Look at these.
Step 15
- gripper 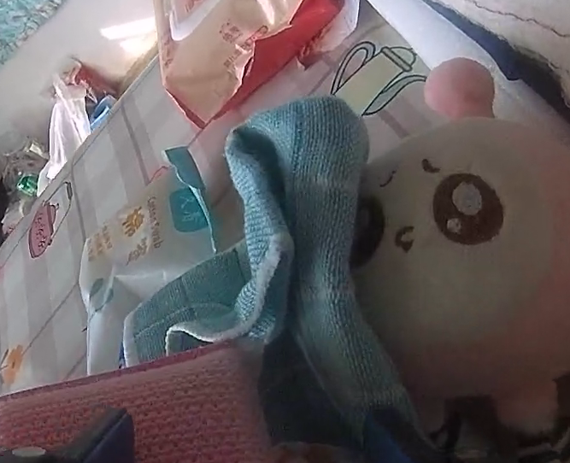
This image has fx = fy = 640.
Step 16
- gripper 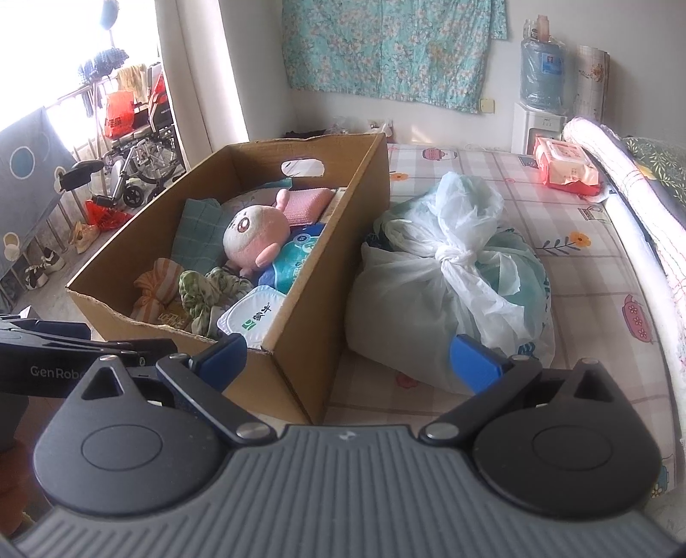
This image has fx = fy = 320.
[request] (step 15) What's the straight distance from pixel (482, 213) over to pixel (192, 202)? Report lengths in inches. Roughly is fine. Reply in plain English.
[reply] Approximately 9 in.
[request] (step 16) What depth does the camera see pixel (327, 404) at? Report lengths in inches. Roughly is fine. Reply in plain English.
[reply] That's 10 in.
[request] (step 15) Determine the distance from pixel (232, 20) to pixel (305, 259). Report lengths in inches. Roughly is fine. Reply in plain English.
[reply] Roughly 9 in.
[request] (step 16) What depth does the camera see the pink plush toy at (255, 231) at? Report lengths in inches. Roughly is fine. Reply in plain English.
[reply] Approximately 14 in.
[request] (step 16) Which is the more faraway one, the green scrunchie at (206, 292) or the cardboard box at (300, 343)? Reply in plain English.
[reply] The green scrunchie.
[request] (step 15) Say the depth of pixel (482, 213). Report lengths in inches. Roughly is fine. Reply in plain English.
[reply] Close to 6 in.
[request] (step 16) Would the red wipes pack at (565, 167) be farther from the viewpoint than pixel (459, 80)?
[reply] no
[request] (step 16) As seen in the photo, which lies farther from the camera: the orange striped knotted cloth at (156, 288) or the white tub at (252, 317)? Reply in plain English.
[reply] the orange striped knotted cloth
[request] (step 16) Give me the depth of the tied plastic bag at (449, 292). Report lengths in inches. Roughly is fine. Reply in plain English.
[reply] Looks like 10 in.
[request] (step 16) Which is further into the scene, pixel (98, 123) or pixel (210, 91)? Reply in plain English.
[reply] Pixel (98, 123) sits farther back.
